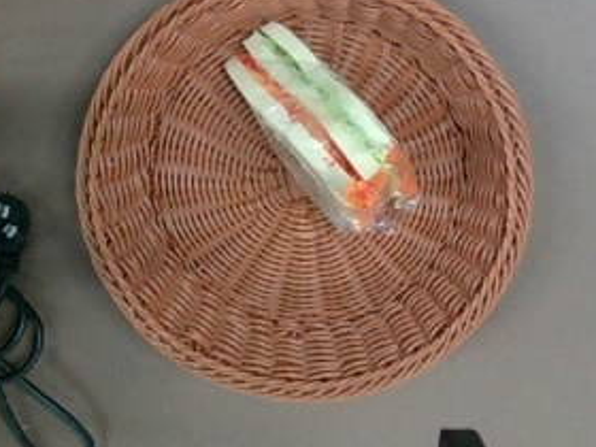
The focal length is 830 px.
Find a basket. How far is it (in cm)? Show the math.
Position in the image: (273, 303)
Edges: (77, 181), (531, 181)
Size in pixels = 531 − 77 = 454 px
Physical size ≈ 29.3 cm
Distance from the camera = focal length × physical size / size in pixels = 830 × 29.3 / 454 = 53.6 cm
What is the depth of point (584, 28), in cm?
56.2
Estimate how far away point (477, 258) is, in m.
0.554
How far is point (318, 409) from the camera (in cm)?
61.5
